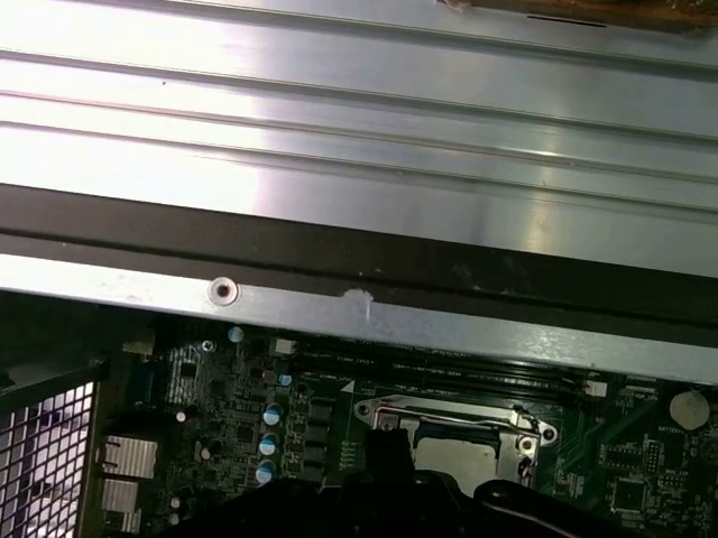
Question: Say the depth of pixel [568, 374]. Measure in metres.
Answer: 0.220 m.

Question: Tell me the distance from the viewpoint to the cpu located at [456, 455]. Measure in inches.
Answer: 8.5 in.

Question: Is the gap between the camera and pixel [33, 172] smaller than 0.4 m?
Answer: Yes.

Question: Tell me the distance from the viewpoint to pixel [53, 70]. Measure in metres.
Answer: 0.246 m.

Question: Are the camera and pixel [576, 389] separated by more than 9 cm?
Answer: Yes.

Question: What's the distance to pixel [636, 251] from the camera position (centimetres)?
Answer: 25.0 cm.

